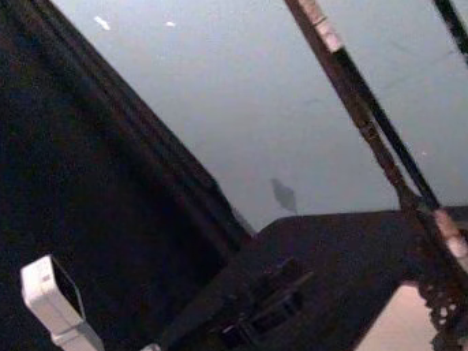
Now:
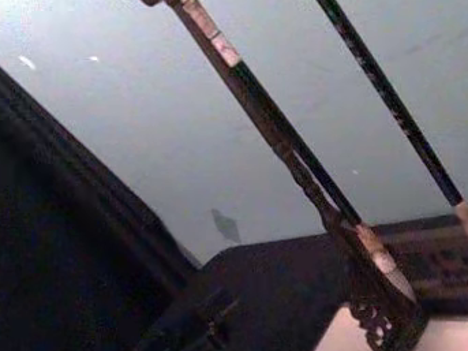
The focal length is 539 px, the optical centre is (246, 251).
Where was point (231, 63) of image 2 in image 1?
[332, 48]
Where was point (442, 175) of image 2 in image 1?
out of view
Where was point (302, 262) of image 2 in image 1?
[361, 238]
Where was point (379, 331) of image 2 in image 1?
[443, 311]
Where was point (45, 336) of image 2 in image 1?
[105, 289]
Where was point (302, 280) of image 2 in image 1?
[361, 255]
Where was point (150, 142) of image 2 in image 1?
[218, 109]
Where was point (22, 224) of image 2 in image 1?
[89, 181]
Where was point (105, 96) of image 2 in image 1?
[178, 61]
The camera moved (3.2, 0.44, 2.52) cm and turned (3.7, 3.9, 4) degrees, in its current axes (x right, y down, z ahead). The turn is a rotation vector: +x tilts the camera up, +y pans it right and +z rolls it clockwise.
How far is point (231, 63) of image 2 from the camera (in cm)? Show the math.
In image 1: (332, 48)
Lens distortion: small
Without the rotation = (332, 48) rotated by (-3.7, -3.9, -4) degrees = (281, 84)
Disparity in x = 281 - 231 = 50 px
Pixels from centre = 281 - 246 = 35 px
Depth = (focal length * move right - pixels from centre * move ahead) / disparity = (539 * 3.2 - 35 * 2.52) / 50 = (1724.8 - 88.2) / 50 = 1636.6 / 50 = 32.7 cm
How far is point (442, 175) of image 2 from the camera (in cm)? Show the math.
In image 1: out of view, so can't triangulate
Estimated depth ≈ 29.8 cm
